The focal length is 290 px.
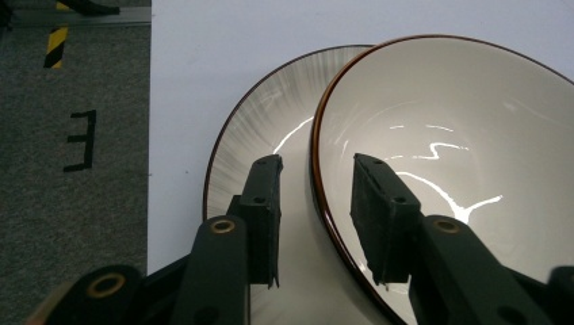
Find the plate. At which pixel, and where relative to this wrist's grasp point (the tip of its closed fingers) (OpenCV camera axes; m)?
(264,127), offset (-0.021, -0.025, 0.039)

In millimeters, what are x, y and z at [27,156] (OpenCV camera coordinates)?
(-697, -17, 783)

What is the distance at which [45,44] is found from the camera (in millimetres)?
953

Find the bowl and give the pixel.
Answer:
(447,148)

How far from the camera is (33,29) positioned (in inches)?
38.35

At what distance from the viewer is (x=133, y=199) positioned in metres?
0.759

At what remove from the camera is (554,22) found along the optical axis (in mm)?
253

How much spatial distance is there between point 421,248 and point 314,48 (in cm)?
17.4

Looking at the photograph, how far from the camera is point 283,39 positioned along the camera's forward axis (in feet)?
0.686

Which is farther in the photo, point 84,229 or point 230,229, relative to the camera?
point 84,229

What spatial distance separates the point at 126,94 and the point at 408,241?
100.5 centimetres

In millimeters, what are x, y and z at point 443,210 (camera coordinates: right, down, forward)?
(78, 24, 147)

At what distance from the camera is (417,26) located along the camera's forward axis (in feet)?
0.761

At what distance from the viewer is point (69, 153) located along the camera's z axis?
0.796 metres

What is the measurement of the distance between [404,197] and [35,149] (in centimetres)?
101.4

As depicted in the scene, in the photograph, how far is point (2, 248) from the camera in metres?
0.683

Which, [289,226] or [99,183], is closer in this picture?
[289,226]

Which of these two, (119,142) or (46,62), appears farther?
(46,62)

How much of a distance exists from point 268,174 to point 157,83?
0.130m
